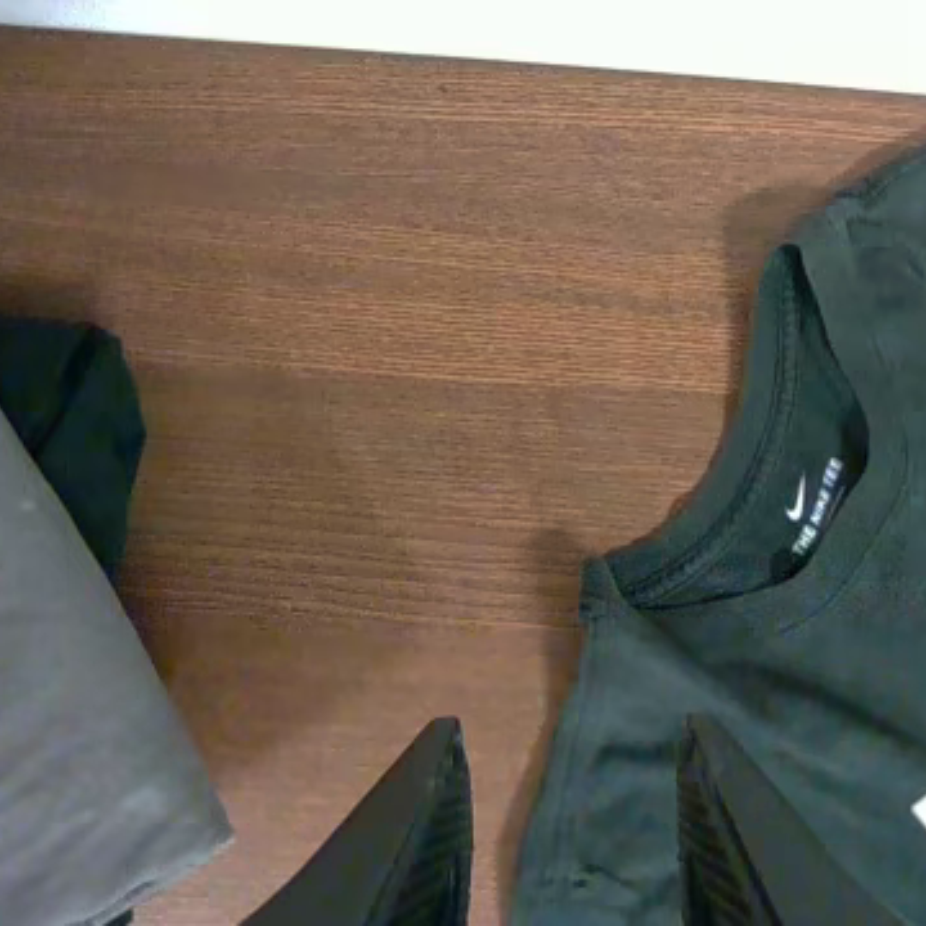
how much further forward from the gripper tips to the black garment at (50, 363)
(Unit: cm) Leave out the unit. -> 22.0
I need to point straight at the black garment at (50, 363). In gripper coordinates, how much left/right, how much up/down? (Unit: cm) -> left: 19.6; down: 2.9
